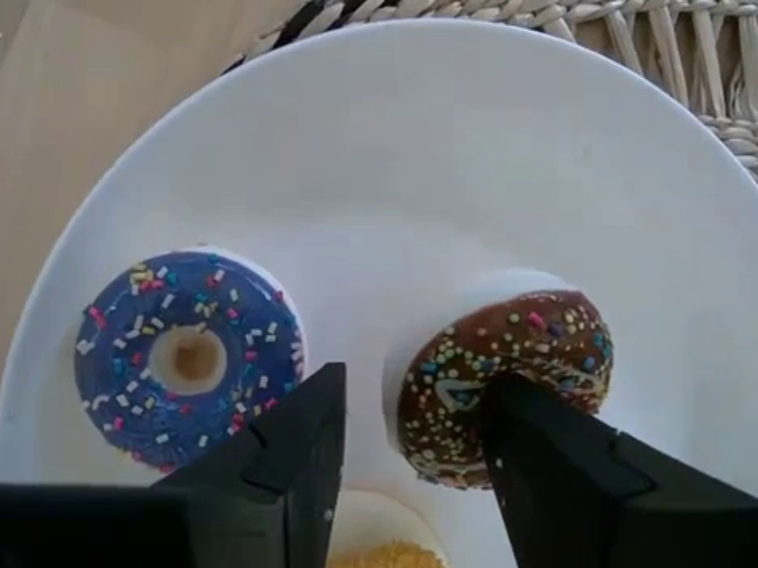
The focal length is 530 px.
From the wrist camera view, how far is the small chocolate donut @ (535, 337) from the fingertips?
The small chocolate donut @ (535, 337) is 0.032 m away.

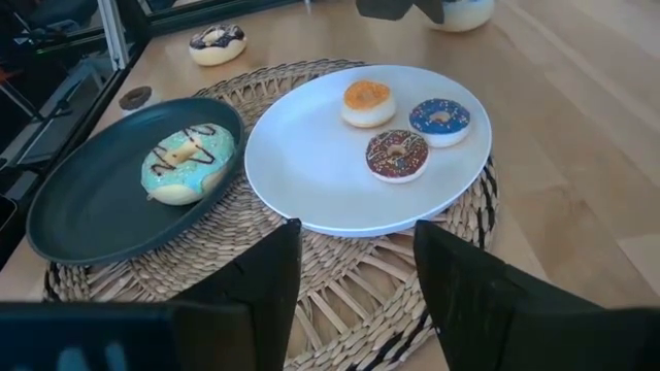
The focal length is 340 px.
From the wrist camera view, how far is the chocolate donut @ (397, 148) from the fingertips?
The chocolate donut @ (397, 148) is 0.164 m away.

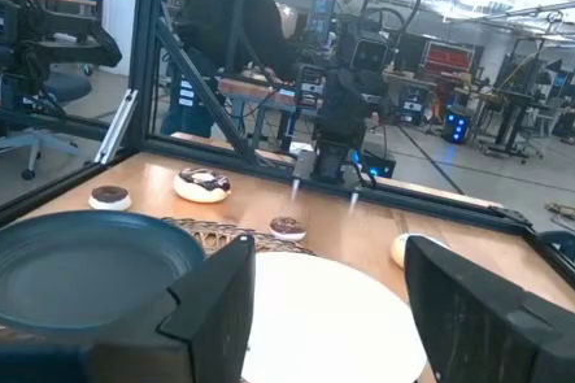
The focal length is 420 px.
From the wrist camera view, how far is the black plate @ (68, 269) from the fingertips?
The black plate @ (68, 269) is 0.347 m away.

